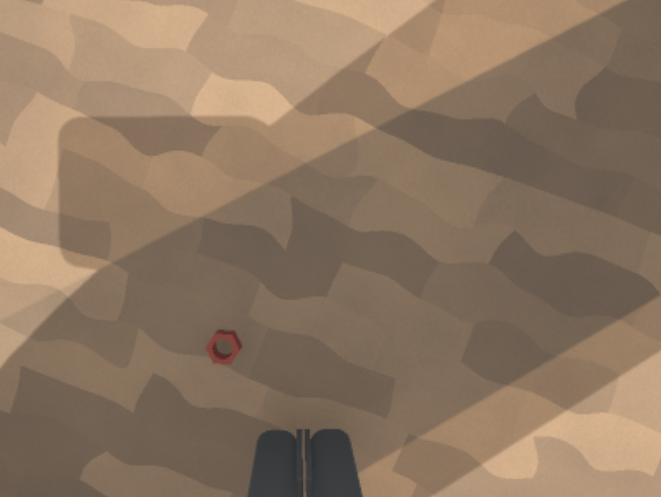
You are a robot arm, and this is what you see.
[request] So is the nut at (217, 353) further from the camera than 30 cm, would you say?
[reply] No.
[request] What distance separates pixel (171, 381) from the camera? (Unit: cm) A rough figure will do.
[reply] 15 cm.
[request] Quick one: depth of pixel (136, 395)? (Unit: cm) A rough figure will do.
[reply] 15 cm.
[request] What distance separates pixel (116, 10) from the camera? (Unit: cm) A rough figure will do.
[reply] 14 cm.
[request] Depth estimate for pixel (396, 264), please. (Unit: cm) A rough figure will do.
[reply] 15 cm.
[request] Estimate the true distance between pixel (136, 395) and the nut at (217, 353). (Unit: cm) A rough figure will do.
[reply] 3 cm.
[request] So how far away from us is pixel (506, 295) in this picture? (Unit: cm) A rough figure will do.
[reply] 15 cm.
